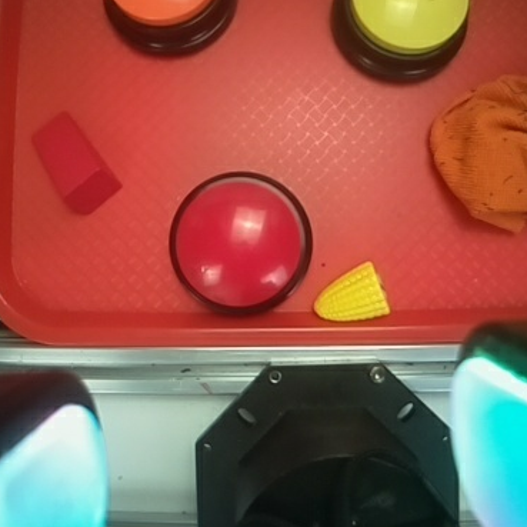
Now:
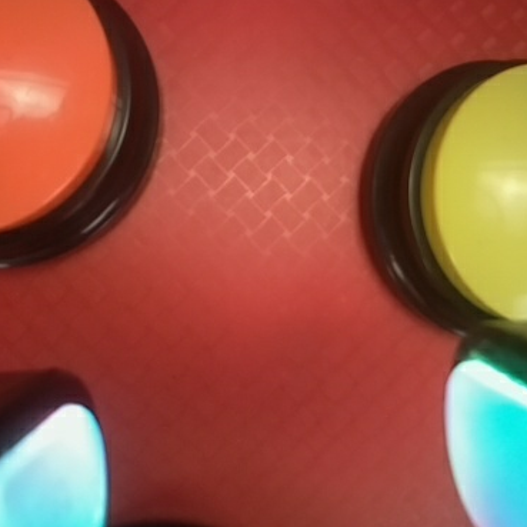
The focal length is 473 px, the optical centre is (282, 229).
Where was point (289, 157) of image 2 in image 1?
[296, 6]
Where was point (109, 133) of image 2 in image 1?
out of view
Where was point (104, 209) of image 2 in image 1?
[216, 24]
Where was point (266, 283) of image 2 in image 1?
[289, 62]
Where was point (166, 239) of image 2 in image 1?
[242, 44]
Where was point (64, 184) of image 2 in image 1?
[204, 1]
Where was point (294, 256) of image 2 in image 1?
[302, 49]
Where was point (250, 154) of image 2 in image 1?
[279, 6]
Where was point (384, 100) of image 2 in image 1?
out of view
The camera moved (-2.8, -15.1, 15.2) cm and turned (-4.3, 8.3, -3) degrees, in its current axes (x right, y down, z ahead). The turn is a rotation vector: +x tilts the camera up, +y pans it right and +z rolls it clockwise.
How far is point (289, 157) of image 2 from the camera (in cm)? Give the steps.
Match in image 1: (296, 6)
Lens distortion: small
Corrected for the turn = (296, 6) rotated by (4.3, -8.3, 3) degrees = (240, -41)
Shift in y = -41 - 157 = -198 px
Pixels from centre = -41 - 229 = -270 px
Depth = (focal length · move down - pixels from centre · move ahead) / shift = (473 · (-15.1) - (-270) · 15.2) / (-198) = (-7142.3 - (-4104)) / (-198) = -3038.3 / (-198) = 15.3 cm
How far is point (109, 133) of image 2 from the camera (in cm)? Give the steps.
Match in image 1: out of view, so can't triangulate
Depth by eye ≈ 11.2 cm
